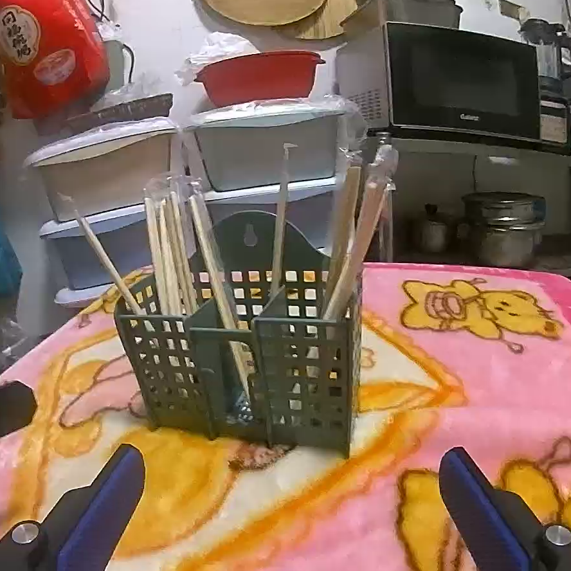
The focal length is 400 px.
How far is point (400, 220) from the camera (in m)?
1.171
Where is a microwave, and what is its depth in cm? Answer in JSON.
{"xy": [425, 78], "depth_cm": 68.6}
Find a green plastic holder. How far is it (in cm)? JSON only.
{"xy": [303, 382], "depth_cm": 26.3}
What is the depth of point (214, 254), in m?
0.300
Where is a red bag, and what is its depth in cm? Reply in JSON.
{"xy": [50, 49], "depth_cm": 58.7}
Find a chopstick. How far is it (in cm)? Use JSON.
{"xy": [125, 292], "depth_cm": 27.3}
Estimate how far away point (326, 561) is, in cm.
20.3
